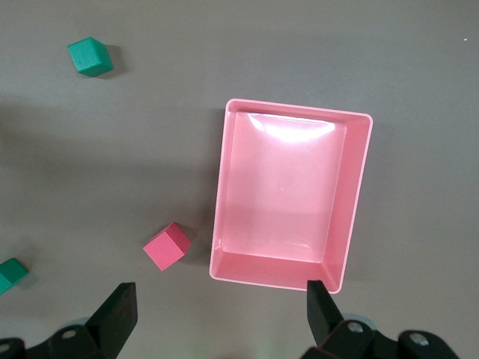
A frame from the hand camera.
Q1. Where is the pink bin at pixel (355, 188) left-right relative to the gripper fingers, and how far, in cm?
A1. 20.9 to the right

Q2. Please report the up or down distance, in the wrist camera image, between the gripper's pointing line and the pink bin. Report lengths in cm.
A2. 0.9 up

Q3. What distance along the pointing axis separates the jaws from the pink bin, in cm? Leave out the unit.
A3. 33.0

